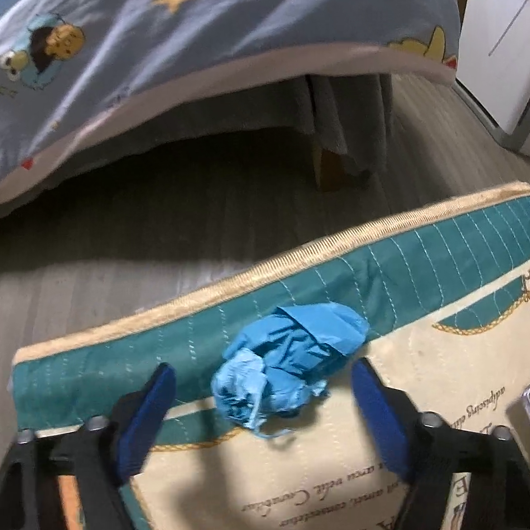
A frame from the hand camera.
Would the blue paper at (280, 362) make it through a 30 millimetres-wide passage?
nope
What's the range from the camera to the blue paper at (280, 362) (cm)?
approx. 12.0 centimetres
